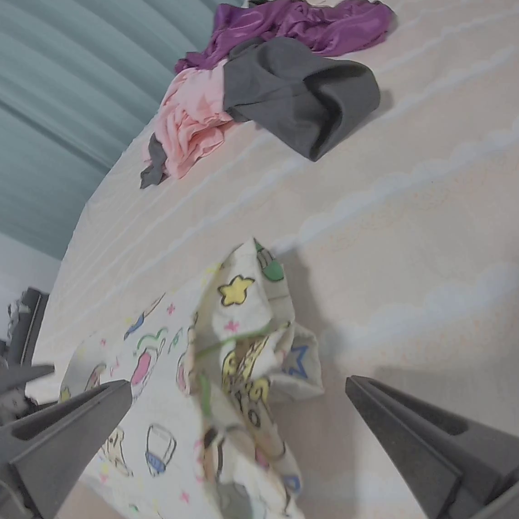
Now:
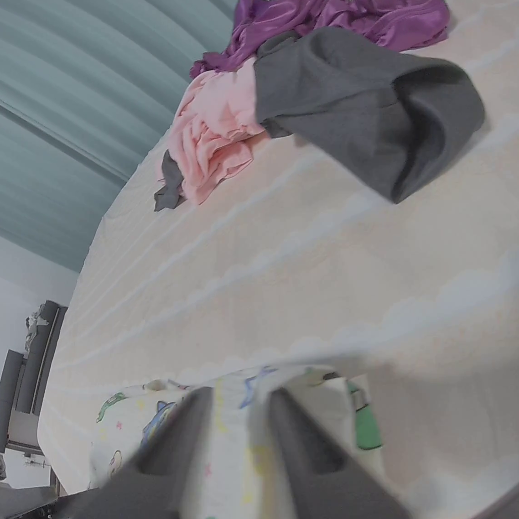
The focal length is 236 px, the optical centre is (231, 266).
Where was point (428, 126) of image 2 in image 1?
[336, 107]
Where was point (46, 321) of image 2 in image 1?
[28, 308]
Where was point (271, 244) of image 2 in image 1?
[231, 198]
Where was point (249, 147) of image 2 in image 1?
[222, 131]
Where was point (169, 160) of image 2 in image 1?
[155, 141]
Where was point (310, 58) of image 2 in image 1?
[255, 65]
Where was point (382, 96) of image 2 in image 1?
[295, 89]
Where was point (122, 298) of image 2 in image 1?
[110, 264]
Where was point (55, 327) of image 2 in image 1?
[37, 314]
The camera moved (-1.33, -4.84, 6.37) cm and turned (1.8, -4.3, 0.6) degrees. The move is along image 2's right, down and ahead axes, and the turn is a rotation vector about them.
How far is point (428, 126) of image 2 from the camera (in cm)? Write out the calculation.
Match in image 1: (336, 107)
Lens distortion: too large to triangulate
Estimated depth ≈ 8.9 cm
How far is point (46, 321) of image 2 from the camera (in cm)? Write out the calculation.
Match in image 1: (28, 308)
Lens distortion: too large to triangulate
Estimated depth ≈ 207.0 cm
